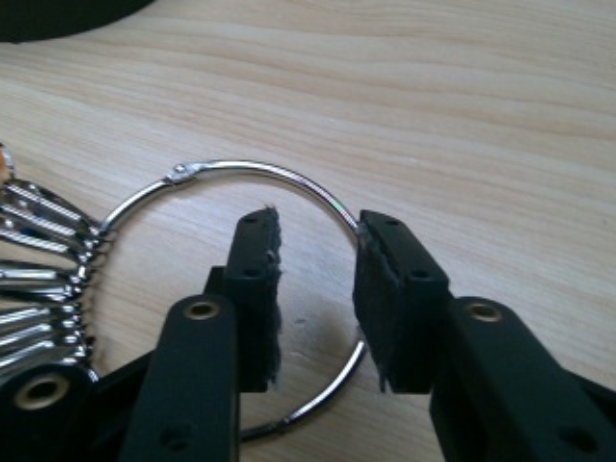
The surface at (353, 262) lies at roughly 13 cm from the camera.
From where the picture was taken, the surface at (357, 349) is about 12 cm away.
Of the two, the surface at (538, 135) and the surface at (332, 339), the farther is the surface at (538, 135).
